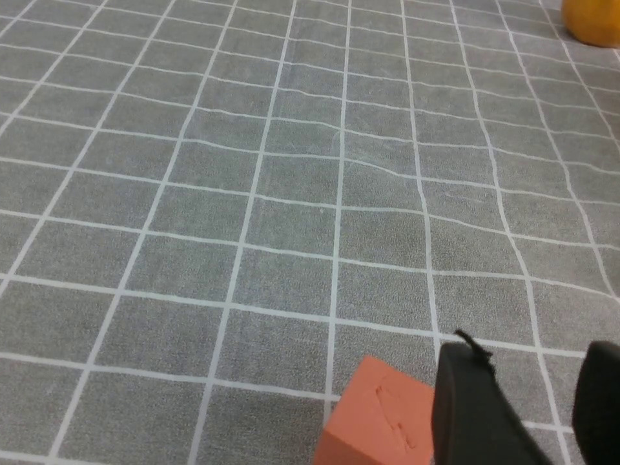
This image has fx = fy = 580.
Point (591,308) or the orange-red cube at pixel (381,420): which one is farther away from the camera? Point (591,308)
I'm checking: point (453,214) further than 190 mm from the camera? Yes
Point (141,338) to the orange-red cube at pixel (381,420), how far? ~107 mm
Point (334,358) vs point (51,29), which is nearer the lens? Point (334,358)
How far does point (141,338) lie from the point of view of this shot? ~242 mm
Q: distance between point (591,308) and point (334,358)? ~137 mm
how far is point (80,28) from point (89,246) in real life ~218 mm
